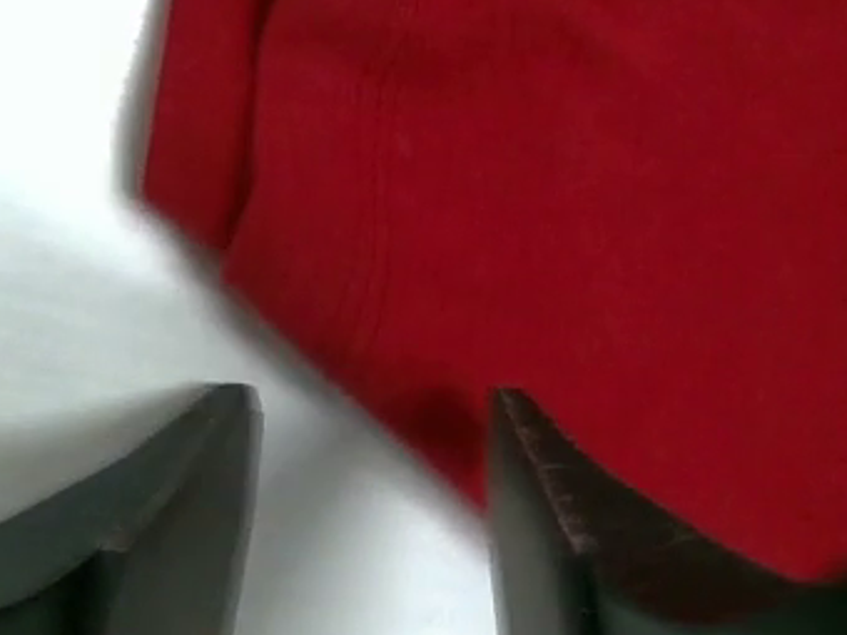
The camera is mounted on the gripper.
Measured at the fingertips, my distance to the hem at x=389, y=369 is 9 millimeters.
